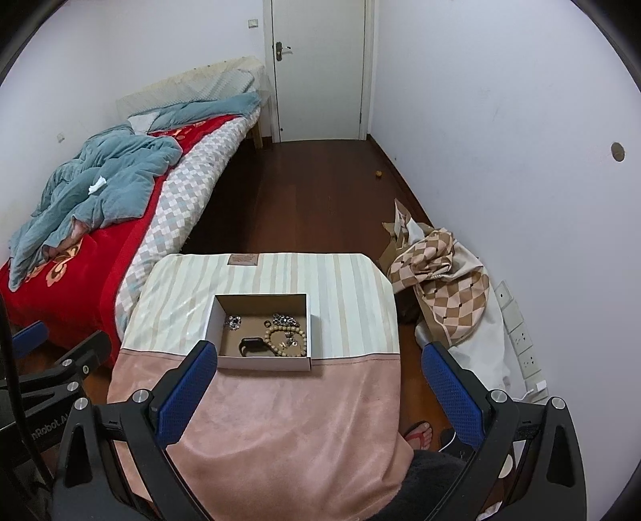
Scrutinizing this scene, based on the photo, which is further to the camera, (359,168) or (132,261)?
(359,168)

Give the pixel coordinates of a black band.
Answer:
(250, 344)

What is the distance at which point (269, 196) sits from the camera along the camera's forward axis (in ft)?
5.080

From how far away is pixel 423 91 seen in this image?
0.998 m

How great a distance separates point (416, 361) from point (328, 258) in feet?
1.915

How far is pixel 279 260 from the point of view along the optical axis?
57.3 centimetres

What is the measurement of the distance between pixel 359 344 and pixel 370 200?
125.5 cm

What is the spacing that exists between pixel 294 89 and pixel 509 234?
207.5 centimetres

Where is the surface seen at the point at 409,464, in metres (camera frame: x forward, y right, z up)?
(0.312, 0.158, -0.334)

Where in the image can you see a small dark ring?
(267, 323)

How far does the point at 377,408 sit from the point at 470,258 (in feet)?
2.198

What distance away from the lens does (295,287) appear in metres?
0.525

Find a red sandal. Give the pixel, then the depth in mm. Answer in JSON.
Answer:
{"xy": [421, 435], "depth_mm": 649}

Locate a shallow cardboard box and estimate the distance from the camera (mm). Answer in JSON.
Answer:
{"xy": [265, 364], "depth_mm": 378}

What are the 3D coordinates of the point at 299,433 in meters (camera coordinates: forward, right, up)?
(0.337, -0.030, -0.261)

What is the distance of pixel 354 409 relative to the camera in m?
0.363

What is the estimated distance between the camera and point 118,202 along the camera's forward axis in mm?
605

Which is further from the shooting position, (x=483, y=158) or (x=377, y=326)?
(x=483, y=158)

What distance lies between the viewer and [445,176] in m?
1.027

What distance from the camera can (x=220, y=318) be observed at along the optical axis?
448 millimetres

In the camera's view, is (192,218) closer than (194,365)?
No

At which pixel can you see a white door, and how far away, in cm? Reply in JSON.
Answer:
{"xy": [321, 68], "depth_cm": 162.7}
